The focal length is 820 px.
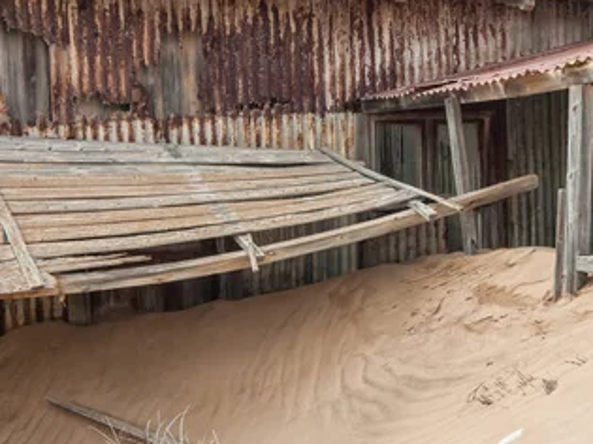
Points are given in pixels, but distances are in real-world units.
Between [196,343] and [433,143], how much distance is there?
4029mm

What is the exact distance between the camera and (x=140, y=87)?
910 centimetres

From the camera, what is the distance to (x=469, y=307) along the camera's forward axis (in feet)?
23.3

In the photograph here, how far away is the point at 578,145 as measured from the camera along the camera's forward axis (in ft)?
21.5

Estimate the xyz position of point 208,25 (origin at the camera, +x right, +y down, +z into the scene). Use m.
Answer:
(-0.99, -2.22, 9.37)

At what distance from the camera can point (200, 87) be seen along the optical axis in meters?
9.32

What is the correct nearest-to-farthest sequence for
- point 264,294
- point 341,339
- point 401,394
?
point 401,394
point 341,339
point 264,294

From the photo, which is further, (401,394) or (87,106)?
(87,106)

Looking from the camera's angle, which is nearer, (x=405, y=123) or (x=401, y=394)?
(x=401, y=394)

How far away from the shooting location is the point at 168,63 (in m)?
9.22

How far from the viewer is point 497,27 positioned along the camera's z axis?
35.6ft

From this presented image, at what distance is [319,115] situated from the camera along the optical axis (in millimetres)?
9784

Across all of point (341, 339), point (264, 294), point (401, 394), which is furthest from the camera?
point (264, 294)

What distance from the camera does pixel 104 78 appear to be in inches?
352

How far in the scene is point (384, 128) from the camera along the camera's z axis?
10.1m

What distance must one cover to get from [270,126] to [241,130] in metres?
0.34

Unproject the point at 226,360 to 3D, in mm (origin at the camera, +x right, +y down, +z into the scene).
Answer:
(-665, 1332, 7933)

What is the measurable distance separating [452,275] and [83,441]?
3743 mm

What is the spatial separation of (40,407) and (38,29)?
3848mm

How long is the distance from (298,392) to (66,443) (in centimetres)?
207

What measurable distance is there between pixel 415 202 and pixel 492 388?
2.60m

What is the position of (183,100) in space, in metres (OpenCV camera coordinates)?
(-1.25, -1.35, 9.25)
